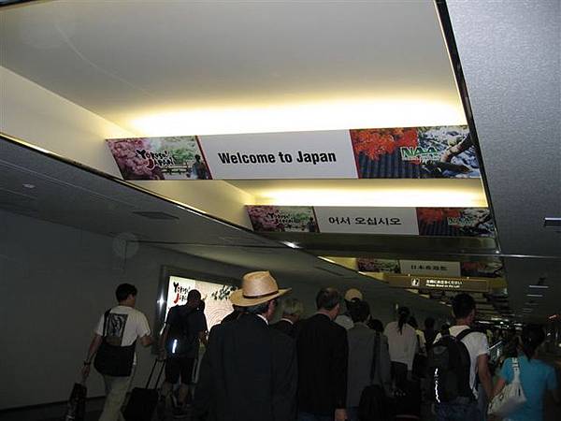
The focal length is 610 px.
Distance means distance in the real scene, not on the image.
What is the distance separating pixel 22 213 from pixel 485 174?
18.8 feet

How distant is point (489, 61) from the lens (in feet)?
8.86

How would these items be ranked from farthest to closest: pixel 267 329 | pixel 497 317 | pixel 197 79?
pixel 497 317 → pixel 197 79 → pixel 267 329

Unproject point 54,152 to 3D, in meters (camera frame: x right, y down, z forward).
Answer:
(-1.75, -0.45, 4.76)

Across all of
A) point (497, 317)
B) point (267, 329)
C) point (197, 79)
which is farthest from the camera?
point (497, 317)

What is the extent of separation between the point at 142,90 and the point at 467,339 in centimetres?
292

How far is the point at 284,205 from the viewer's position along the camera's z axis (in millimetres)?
7523

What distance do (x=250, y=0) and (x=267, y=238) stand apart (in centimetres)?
529

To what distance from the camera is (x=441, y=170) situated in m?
4.43

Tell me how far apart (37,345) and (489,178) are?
6152 mm

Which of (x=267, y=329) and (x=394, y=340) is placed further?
(x=394, y=340)

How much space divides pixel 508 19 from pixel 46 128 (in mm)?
3526

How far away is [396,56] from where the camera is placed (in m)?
3.55

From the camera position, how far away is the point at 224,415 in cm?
318

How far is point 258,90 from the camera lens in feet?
14.1

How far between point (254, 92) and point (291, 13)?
126cm

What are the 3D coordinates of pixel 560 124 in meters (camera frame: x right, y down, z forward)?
(1.51, -0.46, 3.32)

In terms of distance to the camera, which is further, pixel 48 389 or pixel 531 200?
pixel 48 389

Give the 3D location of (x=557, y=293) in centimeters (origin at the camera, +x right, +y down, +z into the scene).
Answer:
(522, 156, 1157)

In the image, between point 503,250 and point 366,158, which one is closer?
point 366,158

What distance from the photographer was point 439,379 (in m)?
4.09

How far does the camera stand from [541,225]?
5.73m

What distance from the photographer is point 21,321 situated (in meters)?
7.72
